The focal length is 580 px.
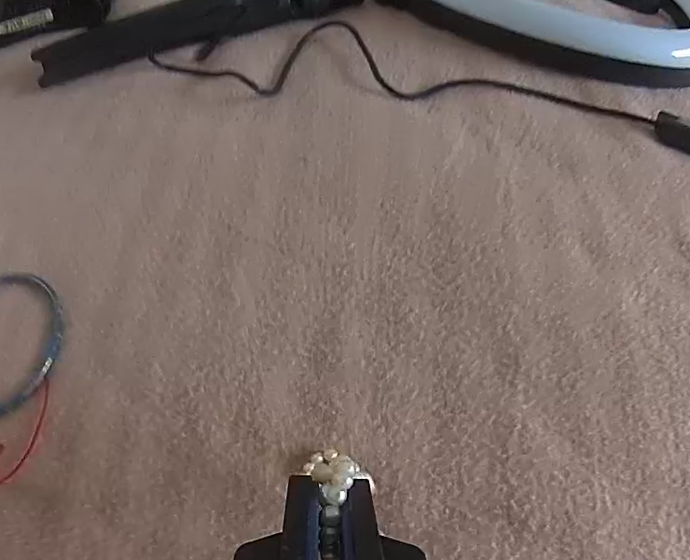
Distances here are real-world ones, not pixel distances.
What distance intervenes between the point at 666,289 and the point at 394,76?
6.88 inches

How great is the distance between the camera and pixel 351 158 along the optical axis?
0.257 meters

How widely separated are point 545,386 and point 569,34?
0.205m

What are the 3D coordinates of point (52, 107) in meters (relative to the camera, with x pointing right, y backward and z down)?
(-0.172, -0.302, -0.108)

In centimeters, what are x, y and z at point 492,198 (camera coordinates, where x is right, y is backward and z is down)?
(6.3, -24.0, -3.6)

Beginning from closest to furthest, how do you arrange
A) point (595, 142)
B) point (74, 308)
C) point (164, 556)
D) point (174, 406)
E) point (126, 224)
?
point (164, 556) < point (174, 406) < point (74, 308) < point (126, 224) < point (595, 142)

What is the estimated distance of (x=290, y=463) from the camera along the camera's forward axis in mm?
172

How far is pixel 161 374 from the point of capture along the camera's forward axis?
0.194 metres

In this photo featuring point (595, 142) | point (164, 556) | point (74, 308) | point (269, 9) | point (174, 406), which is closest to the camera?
point (164, 556)

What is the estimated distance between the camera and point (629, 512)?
15.9 cm

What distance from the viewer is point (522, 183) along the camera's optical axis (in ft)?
0.808

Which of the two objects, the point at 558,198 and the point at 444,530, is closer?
the point at 444,530

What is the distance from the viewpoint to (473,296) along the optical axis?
0.210m

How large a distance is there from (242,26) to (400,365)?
24.1cm

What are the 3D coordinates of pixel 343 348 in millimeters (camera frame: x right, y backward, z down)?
(0, -198, 24)

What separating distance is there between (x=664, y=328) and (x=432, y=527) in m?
0.120

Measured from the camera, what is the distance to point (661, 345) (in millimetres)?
194

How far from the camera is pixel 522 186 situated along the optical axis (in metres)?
0.246

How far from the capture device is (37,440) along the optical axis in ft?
0.588

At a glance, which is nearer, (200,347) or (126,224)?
(200,347)

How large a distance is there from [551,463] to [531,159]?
14.6 cm

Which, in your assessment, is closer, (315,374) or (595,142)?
(315,374)

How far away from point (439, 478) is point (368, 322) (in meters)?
0.062
